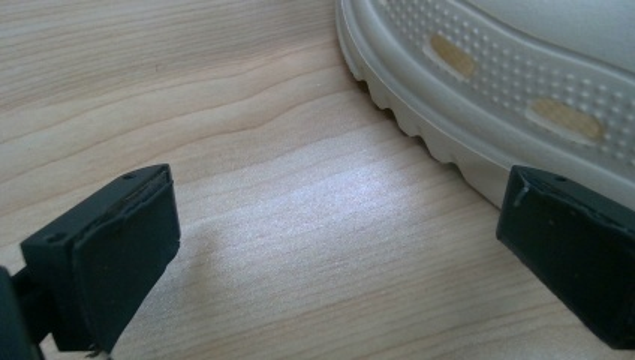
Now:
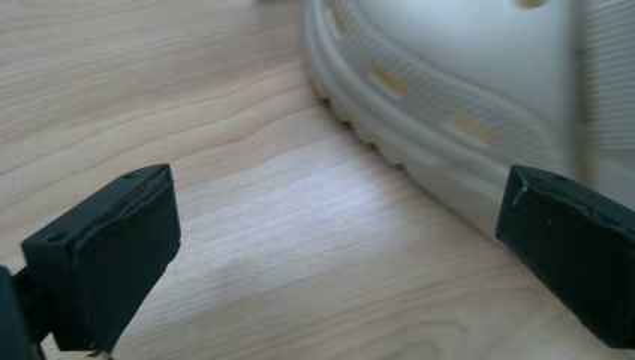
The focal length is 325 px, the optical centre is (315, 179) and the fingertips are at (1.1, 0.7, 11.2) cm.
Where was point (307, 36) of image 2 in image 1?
[342, 5]
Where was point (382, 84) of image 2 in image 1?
[441, 61]
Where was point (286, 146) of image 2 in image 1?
[313, 136]
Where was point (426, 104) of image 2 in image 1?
[502, 85]
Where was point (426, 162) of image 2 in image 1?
[491, 161]
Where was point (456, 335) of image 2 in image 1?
out of view
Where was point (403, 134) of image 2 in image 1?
[465, 124]
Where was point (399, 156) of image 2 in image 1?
[452, 153]
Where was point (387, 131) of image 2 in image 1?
[441, 120]
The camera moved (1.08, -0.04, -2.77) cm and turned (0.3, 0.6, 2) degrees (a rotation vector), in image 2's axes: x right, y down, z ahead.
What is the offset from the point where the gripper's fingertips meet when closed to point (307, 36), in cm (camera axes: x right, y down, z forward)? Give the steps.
Same point in image 1: (342, 5)
Lens distortion: small
With the camera's turn undone = (342, 5) rotated by (-0.3, -0.6, -2) degrees = (332, 7)
Parallax in y = 7 - 36 = -29 px
Pixels from centre = 7 - 179 = -172 px
Depth = (focal length * move down - pixels from centre * move ahead) / parallax = (325 * (-0.04) - (-172) * (-2.77)) / (-29) = (-13 - 476.44) / (-29) = -489.44 / (-29) = 16.9 cm
Right of the camera = (x - centre x) * depth / focal length = (307 - 315) * 16.9 / 325 = -0.4 cm
Down from the camera = (y - centre y) * depth / focal length = (36 - 179) * 16.9 / 325 = -7.4 cm
Offset = (right, down, depth) - fingertips = (-0.4, -7.4, 16.9) - (1.1, 0.7, 11.2) = (-1.5, -8.1, 5.7) cm
Between the fingers? no
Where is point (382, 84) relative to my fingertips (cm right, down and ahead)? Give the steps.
Same point in image 1: (441, 61)
Lens distortion: small
With the camera's turn undone = (441, 61) rotated by (-0.3, -0.6, -2) degrees = (433, 59)
Parallax in x = 433 - 382 = 51 px
Pixels from centre = 433 - 315 = 118 px
Depth = (focal length * move right - pixels from centre * move ahead) / parallax = (325 * 1.08 - 118 * (-2.77)) / 51 = (351 - (-326.86)) / 51 = 677.86 / 51 = 13.3 cm
Right of the camera = (x - centre x) * depth / focal length = (382 - 315) * 13.3 / 325 = 2.7 cm
Down from the camera = (y - centre y) * depth / focal length = (84 - 179) * 13.3 / 325 = -3.9 cm
Offset = (right, down, depth) - fingertips = (2.7, -3.9, 13.3) - (1.1, 0.7, 11.2) = (1.6, -4.6, 2.1) cm
Between the fingers? no
